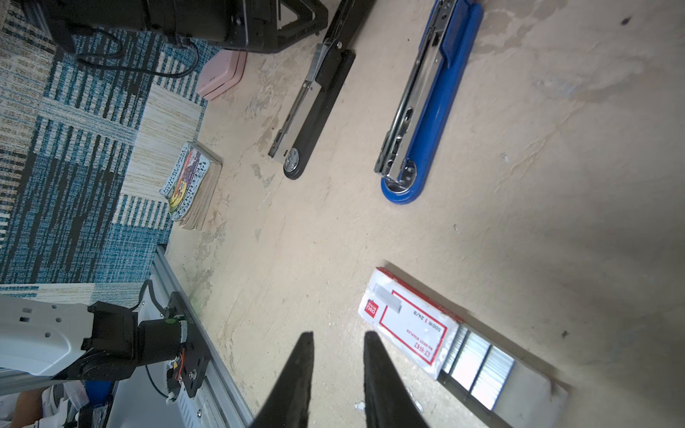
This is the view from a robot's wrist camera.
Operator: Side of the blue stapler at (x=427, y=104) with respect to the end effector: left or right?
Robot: Right
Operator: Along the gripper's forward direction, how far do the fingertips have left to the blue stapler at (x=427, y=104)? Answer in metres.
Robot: About 0.13m
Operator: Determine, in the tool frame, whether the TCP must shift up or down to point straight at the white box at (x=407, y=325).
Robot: Down
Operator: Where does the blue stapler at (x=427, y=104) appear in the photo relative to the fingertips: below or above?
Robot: Above
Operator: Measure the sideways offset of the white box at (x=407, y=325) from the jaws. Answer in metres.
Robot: Right 0.05m
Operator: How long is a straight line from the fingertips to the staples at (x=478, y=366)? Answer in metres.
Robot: About 0.11m
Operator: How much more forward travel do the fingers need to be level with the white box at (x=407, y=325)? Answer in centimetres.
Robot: About 6cm
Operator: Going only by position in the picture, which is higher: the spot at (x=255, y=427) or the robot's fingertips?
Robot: The robot's fingertips
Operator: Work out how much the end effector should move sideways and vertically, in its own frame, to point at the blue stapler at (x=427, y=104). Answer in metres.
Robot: Right 0.07m; up 0.07m
